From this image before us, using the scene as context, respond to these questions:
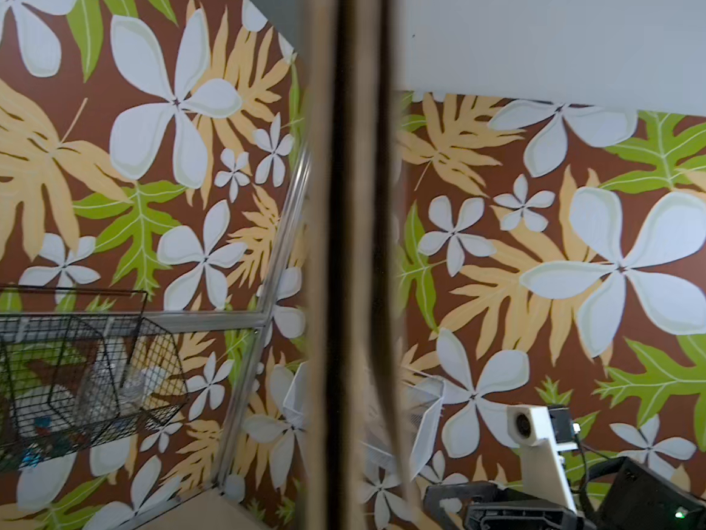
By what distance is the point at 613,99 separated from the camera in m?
0.759

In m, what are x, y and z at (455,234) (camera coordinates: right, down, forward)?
(0.195, -0.055, 0.803)

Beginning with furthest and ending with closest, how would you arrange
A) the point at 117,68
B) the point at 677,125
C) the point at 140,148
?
1. the point at 677,125
2. the point at 140,148
3. the point at 117,68

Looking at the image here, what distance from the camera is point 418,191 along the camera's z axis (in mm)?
843

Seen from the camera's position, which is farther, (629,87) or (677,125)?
(629,87)

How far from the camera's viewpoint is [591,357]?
2.281 feet

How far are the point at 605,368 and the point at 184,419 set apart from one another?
804 millimetres

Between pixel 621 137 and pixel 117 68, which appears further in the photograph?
pixel 621 137

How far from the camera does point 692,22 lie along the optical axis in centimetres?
72.2

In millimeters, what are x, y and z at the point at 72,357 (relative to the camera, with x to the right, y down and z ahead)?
(-421, 129, 584)

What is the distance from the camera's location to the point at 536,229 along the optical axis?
74.4 cm

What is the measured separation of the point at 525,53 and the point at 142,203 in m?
0.756

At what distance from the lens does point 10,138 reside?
0.448 metres

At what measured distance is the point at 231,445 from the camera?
3.264ft

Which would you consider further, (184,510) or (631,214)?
(184,510)

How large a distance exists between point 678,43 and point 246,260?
2.869ft

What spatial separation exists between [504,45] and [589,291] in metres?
0.480

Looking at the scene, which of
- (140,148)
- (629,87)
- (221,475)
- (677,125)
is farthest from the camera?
(221,475)

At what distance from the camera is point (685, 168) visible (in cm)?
66.4

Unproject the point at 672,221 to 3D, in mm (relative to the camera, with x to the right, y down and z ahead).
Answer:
(493, -63, 666)

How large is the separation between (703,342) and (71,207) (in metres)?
0.927

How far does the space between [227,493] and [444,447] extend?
1.903 feet

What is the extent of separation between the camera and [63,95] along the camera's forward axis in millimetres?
485
